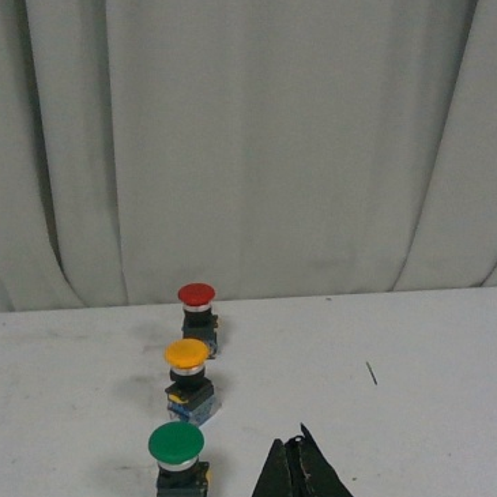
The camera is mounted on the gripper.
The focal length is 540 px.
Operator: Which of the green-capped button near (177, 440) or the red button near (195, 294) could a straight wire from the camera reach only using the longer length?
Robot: The red button.
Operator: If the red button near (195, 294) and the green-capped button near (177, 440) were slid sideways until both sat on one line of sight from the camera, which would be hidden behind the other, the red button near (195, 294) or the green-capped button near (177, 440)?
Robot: The red button.
